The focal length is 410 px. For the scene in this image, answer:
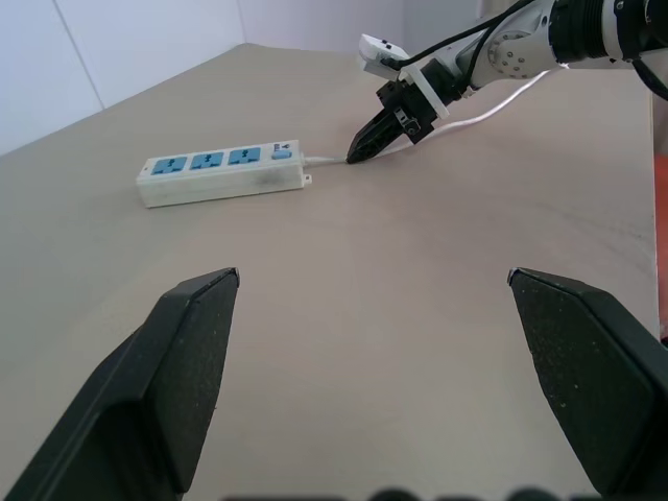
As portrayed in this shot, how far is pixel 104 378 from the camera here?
6.1 centimetres

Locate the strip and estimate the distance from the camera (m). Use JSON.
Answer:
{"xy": [221, 172], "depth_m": 0.429}

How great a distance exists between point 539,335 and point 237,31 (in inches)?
40.73

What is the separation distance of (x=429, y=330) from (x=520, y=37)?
277 millimetres

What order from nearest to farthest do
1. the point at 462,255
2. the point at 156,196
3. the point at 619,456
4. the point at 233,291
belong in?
the point at 619,456 → the point at 233,291 → the point at 462,255 → the point at 156,196

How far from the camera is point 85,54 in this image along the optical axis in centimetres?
66.6

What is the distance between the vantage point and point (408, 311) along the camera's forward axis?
11.75 inches

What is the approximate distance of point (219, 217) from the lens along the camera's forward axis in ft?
1.364

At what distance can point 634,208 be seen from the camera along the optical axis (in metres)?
0.367

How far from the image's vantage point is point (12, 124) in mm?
600

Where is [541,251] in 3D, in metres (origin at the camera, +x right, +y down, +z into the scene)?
(0.170, 0.000, 0.335)

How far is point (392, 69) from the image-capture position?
0.427 metres

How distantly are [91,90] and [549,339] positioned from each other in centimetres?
81.1

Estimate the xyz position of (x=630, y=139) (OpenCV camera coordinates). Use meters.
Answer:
(0.340, -0.129, 0.463)

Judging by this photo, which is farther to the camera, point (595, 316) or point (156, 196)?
point (156, 196)

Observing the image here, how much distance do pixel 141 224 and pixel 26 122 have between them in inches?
14.72

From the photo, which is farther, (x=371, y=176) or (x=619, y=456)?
(x=371, y=176)

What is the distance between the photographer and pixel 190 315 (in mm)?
73
